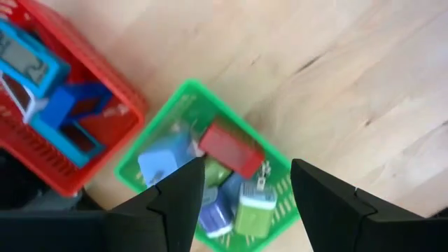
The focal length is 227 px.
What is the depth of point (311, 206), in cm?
8.4
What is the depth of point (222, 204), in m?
0.21
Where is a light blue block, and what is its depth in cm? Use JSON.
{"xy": [162, 159], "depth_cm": 16.2}
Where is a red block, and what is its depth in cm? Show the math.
Position in the image: (230, 149)
Endpoints: (206, 129), (260, 165)
Size in the image = sqrt((260 - 206)^2 + (165 - 129)^2) = 65 px
True size ≈ 5.6 cm
Distance = focal length * true size / size in the image = 227 * 5.6 / 65 = 19.6 cm
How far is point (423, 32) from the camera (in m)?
0.21
